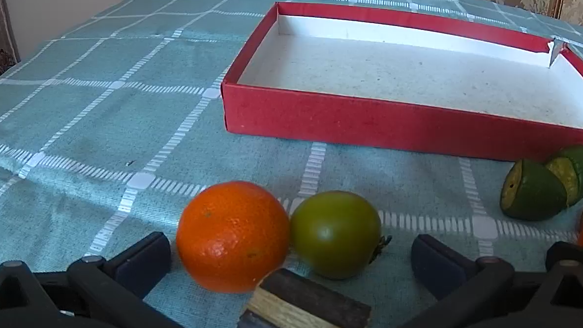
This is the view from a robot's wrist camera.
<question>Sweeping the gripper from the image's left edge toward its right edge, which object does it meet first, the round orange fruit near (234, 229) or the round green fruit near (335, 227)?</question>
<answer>the round orange fruit</answer>
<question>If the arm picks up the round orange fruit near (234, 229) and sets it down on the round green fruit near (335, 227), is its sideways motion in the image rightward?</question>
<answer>yes</answer>
